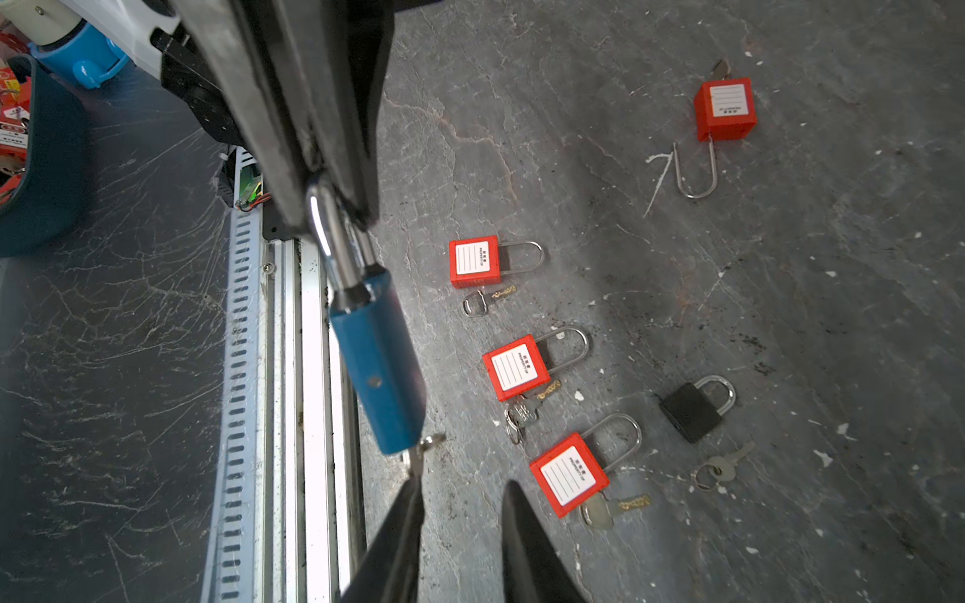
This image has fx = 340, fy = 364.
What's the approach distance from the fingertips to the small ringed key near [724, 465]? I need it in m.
0.107 m forward.
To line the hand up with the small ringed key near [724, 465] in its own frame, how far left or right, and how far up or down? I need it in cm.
It's 19.4 cm right and 12.3 cm down in the gripper's frame.
